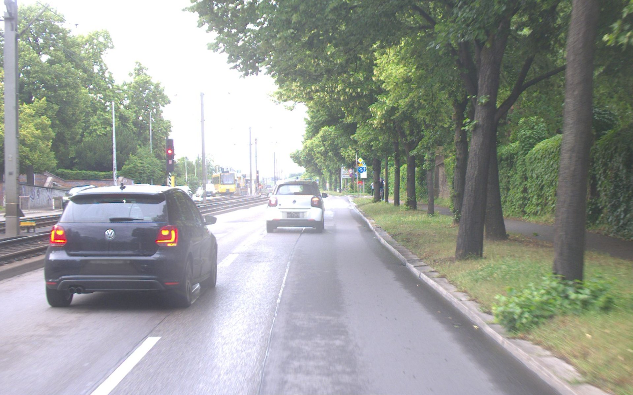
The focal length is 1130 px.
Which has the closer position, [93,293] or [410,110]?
[93,293]

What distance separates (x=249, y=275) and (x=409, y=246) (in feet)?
24.0

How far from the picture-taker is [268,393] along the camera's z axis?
8.13m

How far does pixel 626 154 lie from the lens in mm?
27267

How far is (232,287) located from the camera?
1582 cm

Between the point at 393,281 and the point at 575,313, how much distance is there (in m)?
6.69

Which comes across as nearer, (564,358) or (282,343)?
(564,358)

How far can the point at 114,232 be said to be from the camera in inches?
474

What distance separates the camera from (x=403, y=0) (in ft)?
75.8

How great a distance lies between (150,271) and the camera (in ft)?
39.3

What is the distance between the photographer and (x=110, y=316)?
488 inches

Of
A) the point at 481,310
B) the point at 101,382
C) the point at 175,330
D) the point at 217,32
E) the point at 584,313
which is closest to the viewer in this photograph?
the point at 101,382

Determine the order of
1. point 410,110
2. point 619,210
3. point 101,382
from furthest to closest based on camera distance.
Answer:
1. point 410,110
2. point 619,210
3. point 101,382

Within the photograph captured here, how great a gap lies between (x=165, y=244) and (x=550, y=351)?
4498 mm

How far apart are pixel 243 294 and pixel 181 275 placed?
288cm

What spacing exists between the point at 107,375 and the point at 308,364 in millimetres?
1727

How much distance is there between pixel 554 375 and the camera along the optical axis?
28.1 feet

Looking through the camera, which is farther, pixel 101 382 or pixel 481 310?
pixel 481 310

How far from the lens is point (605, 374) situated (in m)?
8.22

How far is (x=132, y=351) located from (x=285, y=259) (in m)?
11.2

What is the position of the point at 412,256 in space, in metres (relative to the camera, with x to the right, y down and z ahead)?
(1.85, 1.19, 21.27)

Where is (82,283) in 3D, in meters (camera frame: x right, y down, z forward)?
(-2.46, 0.95, 11.98)

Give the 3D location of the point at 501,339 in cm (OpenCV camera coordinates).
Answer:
(178, 139, 1077)
